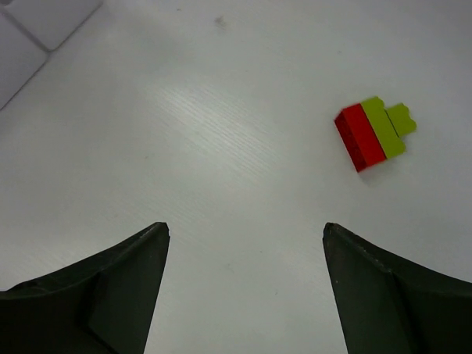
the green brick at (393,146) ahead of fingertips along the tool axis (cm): 14.0
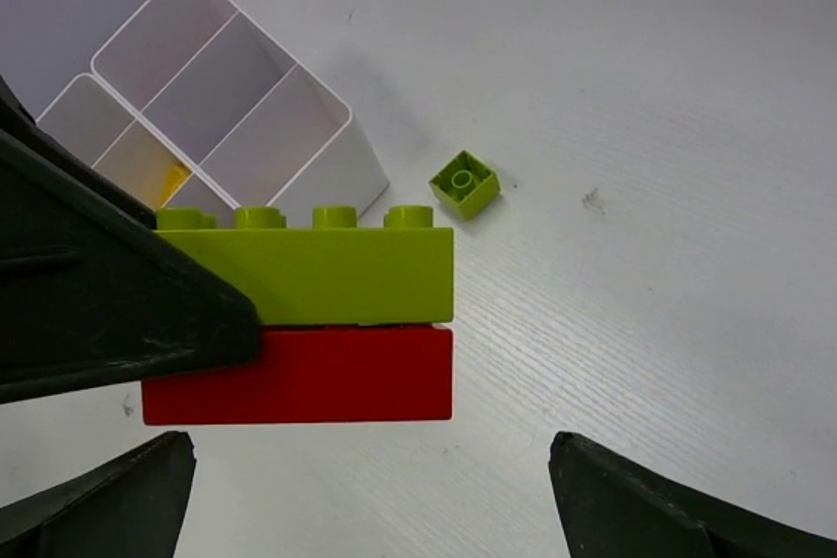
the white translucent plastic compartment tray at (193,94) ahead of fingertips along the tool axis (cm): 30.8
